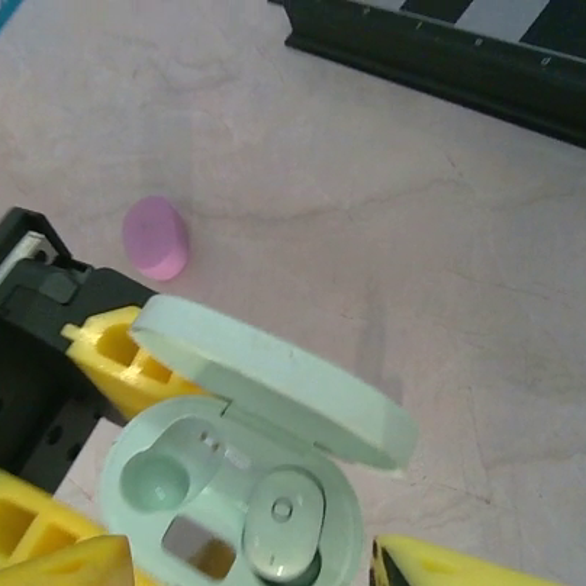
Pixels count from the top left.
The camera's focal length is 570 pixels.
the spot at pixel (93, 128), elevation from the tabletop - 0.0 inches
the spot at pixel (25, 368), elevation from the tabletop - 7.6 inches
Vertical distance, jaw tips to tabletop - 8.6 inches
